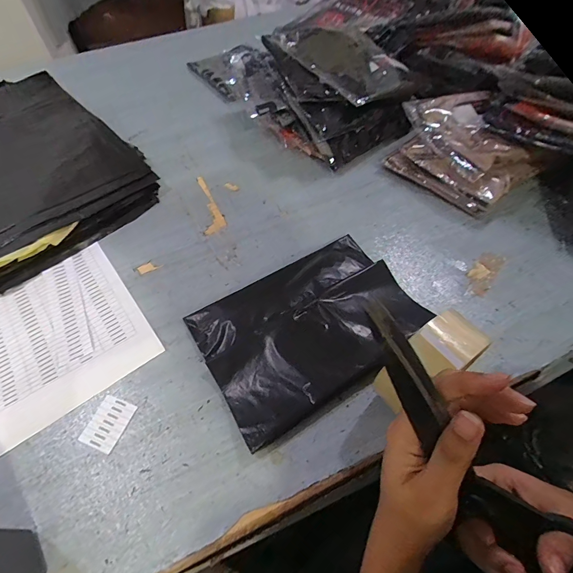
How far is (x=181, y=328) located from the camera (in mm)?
474

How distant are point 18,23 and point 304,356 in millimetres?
1454

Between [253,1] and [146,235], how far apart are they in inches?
67.10

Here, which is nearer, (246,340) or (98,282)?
(246,340)

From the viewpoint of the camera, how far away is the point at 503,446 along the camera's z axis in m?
0.884

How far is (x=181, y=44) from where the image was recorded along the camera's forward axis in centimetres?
104.4

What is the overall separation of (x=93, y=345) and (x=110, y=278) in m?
0.113

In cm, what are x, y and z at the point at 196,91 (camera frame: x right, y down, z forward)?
(-22.3, -48.3, 87.3)

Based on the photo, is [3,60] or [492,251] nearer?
[492,251]

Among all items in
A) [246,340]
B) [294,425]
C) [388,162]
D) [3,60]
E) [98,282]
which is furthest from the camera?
[3,60]

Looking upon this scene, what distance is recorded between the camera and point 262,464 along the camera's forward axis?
375 mm

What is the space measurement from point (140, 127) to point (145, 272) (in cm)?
42.2

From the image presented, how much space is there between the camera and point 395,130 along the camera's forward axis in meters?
0.702

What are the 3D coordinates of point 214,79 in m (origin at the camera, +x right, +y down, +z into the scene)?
(-0.176, -0.508, 0.864)

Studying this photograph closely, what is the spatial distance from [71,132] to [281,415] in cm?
66.3

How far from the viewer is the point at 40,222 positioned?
55.9cm

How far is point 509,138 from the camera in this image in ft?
1.917

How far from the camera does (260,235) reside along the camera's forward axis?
1.871ft

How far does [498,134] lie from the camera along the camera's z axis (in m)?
0.565

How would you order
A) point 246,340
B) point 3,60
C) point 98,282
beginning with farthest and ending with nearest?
point 3,60 > point 98,282 > point 246,340

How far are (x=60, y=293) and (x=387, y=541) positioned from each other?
0.517 metres

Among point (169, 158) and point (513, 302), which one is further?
point (169, 158)

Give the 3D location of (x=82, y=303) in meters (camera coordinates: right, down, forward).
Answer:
(-0.293, 0.024, 0.505)
